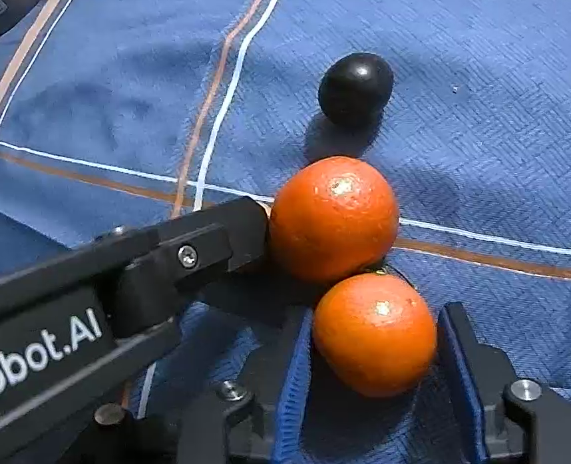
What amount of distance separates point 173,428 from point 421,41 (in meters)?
0.15

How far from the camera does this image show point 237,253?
0.11 meters

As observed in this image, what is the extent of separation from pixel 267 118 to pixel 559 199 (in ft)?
0.37

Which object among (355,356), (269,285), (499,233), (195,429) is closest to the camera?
(195,429)

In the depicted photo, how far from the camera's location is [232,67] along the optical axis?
0.558 ft

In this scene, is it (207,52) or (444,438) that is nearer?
(444,438)

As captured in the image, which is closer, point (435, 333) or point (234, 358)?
point (435, 333)

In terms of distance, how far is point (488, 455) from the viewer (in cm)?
6.0

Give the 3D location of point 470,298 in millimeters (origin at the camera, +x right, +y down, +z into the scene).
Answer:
(57, 21, 116)

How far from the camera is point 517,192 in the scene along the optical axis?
117mm

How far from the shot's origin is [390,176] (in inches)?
5.23

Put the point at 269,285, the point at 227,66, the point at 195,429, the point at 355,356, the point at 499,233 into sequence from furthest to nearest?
the point at 227,66
the point at 269,285
the point at 499,233
the point at 355,356
the point at 195,429

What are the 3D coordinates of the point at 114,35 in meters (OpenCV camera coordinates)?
(-0.108, -0.112, 0.210)

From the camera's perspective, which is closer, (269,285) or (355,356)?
(355,356)

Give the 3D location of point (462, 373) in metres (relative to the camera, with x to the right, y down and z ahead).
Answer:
(0.038, 0.032, 0.081)

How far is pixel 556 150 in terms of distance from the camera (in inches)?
4.52

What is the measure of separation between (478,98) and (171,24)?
160mm

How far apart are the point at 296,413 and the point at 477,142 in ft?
0.34

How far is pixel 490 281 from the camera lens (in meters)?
0.12

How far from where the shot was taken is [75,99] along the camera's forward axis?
0.672ft

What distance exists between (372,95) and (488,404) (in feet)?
0.32

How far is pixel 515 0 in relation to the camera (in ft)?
0.44

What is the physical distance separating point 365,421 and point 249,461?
6.2 cm
